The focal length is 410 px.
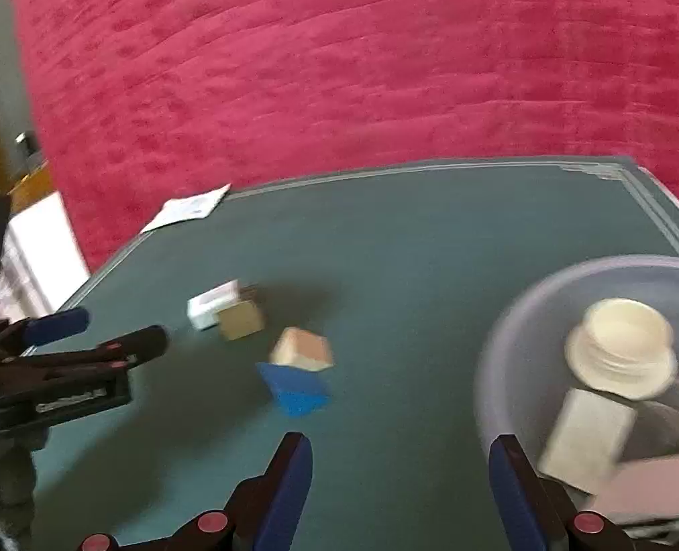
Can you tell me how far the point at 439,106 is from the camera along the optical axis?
1.872 ft

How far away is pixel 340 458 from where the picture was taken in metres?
0.195

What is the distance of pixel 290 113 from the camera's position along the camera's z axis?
0.637 meters

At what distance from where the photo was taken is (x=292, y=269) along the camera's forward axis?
383 mm

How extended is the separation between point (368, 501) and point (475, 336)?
12.5 centimetres

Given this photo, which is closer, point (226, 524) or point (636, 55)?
point (226, 524)

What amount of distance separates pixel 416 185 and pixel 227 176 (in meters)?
0.375

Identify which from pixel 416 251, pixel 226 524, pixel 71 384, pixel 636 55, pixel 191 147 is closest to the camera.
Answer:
pixel 226 524

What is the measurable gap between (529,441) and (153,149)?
0.803 metres

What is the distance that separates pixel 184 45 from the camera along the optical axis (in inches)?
24.42

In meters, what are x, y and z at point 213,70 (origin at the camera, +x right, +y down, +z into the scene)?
(-0.226, -0.357, 0.632)

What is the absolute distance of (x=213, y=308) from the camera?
1.066 ft

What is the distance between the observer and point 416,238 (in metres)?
0.379

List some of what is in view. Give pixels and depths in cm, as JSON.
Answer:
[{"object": "cream lid", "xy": [622, 346], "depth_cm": 17.6}, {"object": "pale block", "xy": [586, 441], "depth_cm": 14.3}, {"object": "charger", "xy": [212, 301], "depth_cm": 32.8}]

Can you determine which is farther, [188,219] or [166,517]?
[188,219]

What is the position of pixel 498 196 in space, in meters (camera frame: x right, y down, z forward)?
(0.171, -0.090, 0.425)

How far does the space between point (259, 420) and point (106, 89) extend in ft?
2.646

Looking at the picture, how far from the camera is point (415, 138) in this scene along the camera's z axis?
60.4 centimetres
